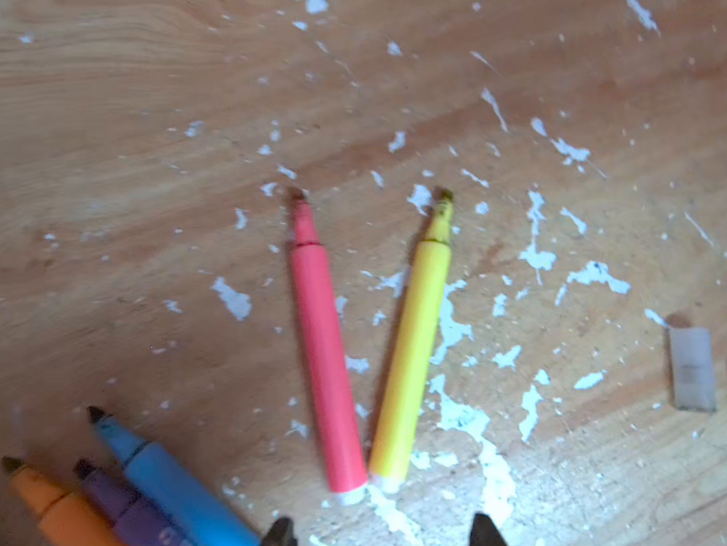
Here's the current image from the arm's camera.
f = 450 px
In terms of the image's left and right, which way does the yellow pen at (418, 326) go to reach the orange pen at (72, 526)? left
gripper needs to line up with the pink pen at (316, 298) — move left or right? left
